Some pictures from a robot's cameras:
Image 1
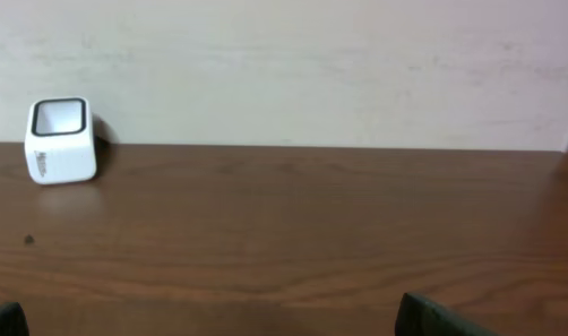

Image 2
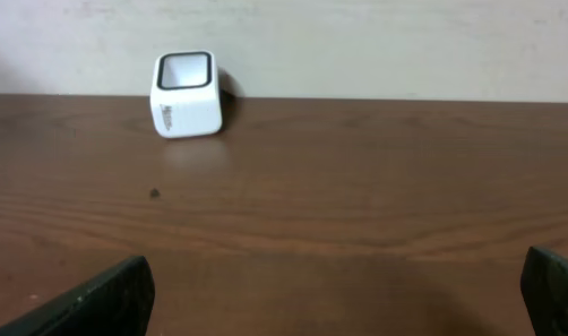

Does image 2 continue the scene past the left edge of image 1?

yes

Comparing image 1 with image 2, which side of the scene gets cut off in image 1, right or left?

left

